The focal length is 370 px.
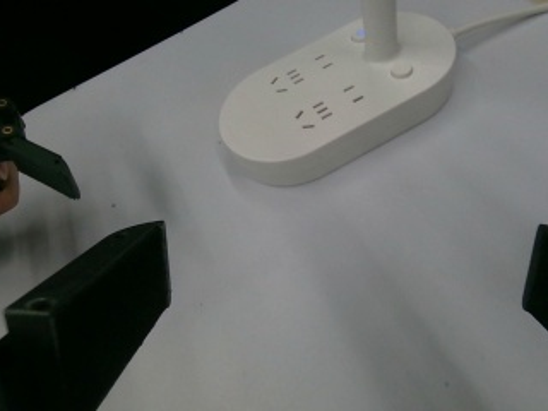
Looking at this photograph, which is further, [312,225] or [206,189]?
[206,189]

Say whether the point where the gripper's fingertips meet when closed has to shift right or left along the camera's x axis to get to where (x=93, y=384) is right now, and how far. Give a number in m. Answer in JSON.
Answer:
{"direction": "left", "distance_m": 0.051}

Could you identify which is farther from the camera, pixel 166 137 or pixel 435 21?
pixel 166 137

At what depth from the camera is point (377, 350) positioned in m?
0.19

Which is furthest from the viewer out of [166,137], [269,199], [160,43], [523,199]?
[160,43]

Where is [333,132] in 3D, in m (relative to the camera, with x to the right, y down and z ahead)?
(0.038, -0.047, 0.236)

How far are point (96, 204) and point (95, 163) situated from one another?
0.157 feet

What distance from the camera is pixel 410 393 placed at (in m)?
0.17

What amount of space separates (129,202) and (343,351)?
199 mm

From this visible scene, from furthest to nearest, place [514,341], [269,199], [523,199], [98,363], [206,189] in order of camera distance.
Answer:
[206,189]
[269,199]
[523,199]
[514,341]
[98,363]

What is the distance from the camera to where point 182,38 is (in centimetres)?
40.7

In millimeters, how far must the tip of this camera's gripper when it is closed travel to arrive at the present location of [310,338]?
114

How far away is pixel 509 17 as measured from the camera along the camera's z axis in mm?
278

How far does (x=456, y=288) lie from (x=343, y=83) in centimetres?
15.3

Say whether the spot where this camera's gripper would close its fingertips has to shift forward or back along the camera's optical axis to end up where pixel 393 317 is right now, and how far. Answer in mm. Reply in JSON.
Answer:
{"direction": "forward", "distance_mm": 84}

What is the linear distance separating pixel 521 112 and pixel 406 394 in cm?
19.6

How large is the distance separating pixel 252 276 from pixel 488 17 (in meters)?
0.27

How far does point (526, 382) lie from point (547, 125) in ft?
0.53

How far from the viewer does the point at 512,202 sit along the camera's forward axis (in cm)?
20.6

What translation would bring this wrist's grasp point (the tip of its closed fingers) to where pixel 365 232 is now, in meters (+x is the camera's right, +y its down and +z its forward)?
(0.038, 0.010, 0.115)

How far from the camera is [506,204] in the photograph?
0.21 metres

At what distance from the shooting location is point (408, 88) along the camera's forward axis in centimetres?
23.7

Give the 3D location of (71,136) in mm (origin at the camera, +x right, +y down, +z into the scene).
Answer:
(-191, -66, 370)

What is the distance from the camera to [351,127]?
0.23 m

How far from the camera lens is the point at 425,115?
9.84 inches

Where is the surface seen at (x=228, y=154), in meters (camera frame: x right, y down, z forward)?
(-0.035, -0.040, 0.296)

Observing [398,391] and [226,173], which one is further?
[226,173]
